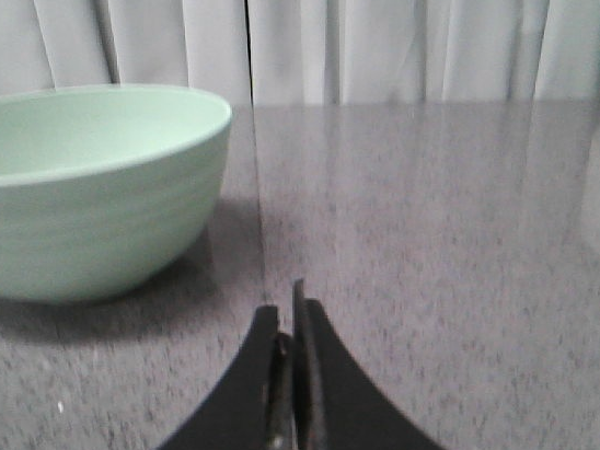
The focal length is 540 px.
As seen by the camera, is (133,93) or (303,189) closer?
(133,93)

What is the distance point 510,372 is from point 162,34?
639 mm

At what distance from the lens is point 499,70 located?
2.292 feet

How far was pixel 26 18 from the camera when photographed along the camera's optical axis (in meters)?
0.714

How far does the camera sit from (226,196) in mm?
446

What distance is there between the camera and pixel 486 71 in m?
0.699

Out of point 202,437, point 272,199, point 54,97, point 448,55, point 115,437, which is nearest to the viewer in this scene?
point 202,437

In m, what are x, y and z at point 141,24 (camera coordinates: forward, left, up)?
(0.716, 0.215, 0.272)

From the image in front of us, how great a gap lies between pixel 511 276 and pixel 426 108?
398 millimetres

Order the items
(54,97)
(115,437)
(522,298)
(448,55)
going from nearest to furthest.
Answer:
(115,437), (522,298), (54,97), (448,55)

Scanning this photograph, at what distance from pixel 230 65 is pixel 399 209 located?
41.8 centimetres

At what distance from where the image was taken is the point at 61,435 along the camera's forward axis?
227mm

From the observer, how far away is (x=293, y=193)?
17.68 inches

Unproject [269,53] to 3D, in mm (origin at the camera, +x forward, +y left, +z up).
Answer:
(723, 41, 234)

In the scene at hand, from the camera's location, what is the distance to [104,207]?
0.243m

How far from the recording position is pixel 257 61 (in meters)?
0.728

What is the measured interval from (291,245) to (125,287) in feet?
0.384

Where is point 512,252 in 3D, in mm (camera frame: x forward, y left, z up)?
(354, -136, -17)

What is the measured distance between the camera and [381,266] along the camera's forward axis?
0.341 meters

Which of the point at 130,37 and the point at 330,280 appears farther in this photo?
the point at 130,37

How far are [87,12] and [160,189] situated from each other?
1.865 feet

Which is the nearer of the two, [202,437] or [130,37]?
[202,437]

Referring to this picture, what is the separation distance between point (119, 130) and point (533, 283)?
0.987ft
